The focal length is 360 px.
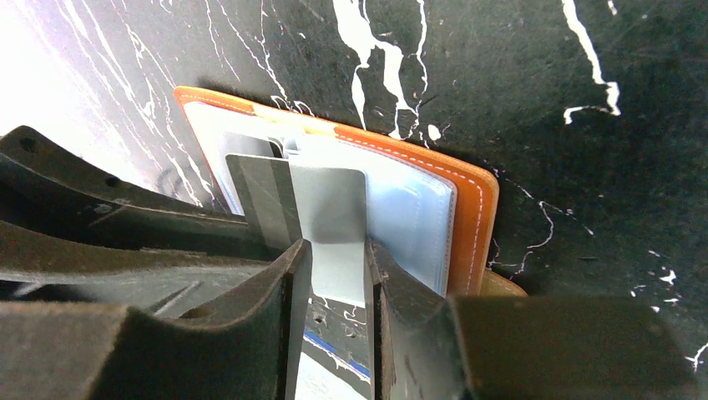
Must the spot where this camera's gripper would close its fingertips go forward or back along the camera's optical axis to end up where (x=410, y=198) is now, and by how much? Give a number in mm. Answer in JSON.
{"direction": "back", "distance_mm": 32}

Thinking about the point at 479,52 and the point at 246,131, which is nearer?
the point at 479,52

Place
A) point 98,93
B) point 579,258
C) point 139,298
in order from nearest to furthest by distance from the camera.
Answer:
1. point 579,258
2. point 139,298
3. point 98,93

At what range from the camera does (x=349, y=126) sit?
0.403ft

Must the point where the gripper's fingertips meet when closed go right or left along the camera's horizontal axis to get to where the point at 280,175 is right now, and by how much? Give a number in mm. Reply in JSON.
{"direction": "left", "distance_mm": 21}

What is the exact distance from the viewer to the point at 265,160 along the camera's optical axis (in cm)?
13.8

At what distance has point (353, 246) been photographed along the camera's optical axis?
0.498ft

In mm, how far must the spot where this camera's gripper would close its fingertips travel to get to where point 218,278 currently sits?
51

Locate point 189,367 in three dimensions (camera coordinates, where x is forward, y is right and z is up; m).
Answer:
(0.050, -0.023, -0.023)

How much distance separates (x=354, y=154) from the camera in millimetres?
122

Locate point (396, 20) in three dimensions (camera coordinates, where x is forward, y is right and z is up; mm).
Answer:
(90, 10, 46)

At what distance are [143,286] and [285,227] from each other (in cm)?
6.0

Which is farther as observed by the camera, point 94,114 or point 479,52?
point 94,114

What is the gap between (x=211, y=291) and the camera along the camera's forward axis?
0.507 ft

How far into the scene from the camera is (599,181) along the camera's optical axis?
8.2 cm

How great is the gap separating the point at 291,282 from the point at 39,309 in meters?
0.08

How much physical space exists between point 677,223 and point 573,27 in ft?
0.16

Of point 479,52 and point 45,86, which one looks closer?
point 479,52

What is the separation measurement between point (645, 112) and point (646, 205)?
0.02 meters

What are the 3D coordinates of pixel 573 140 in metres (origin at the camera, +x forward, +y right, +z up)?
(0.080, 0.049, 0.014)

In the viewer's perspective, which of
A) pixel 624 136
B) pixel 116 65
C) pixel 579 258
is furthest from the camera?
pixel 116 65

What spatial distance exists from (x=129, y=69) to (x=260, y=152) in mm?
127

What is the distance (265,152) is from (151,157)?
7.59 inches

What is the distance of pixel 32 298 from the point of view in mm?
130

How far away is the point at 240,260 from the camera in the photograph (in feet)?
0.52

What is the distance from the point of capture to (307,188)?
138 millimetres

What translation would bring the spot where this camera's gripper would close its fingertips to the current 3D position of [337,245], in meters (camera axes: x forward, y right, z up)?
(0.005, 0.001, 0.000)
